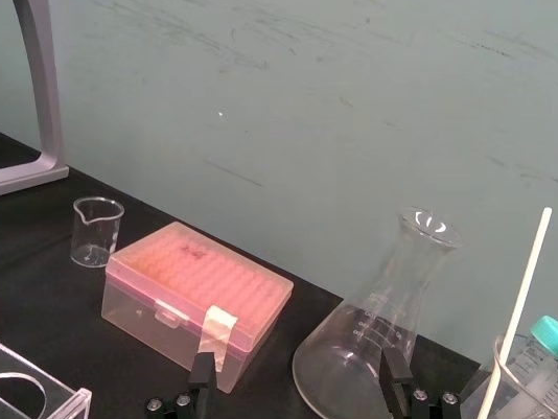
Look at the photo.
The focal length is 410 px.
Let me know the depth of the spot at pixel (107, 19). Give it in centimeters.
70.6

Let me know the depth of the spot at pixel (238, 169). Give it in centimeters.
71.5

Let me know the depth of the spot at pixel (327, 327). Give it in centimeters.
29.5

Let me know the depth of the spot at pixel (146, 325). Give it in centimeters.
28.3

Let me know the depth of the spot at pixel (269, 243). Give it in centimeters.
74.2

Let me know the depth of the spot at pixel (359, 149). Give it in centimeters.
63.8

